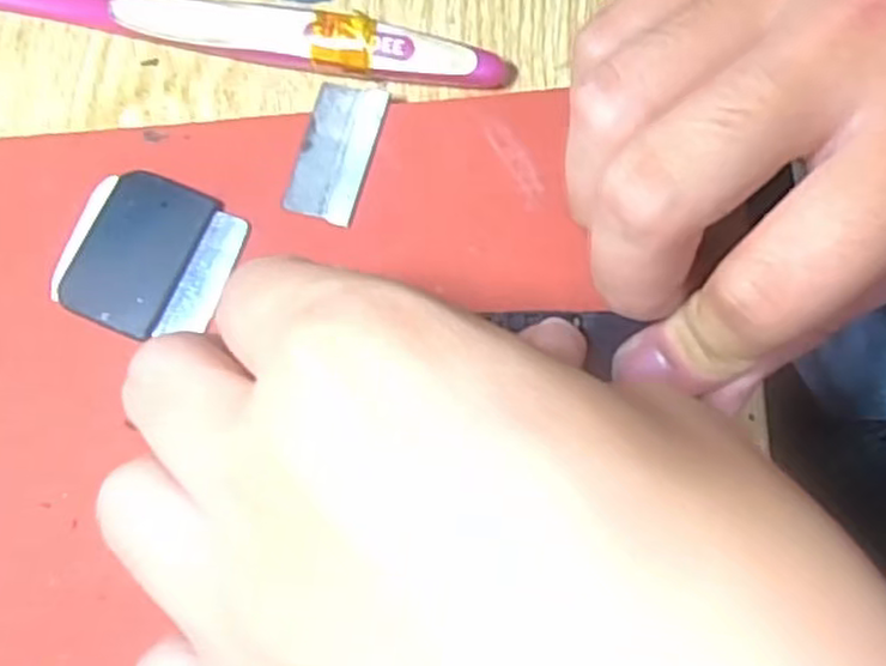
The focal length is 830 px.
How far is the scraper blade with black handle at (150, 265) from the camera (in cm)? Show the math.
Edges: (72, 232), (220, 298)
Actual span: about 4.1 cm
Span in pixels = sqrt((220 - 72)^2 + (298 - 232)^2) = 162 px
Depth = focal length * actual span / span in pixels = 830 * 4.1 / 162 = 21.0 cm
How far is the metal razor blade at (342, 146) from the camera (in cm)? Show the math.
Edges: (357, 87), (314, 217)
Actual span: about 3.6 cm
Span in pixels = sqrt((357 - 314)^2 + (217 - 87)^2) = 137 px
Depth = focal length * actual span / span in pixels = 830 * 3.6 / 137 = 21.8 cm
